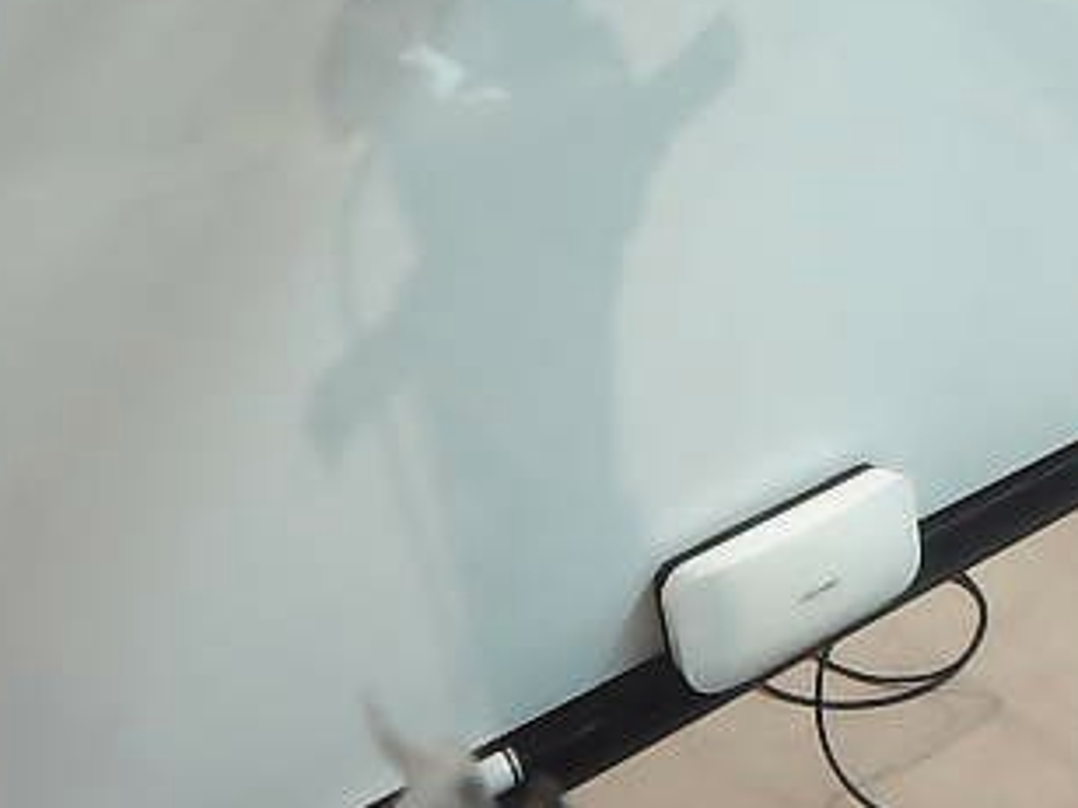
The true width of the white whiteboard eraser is 6.5 cm.
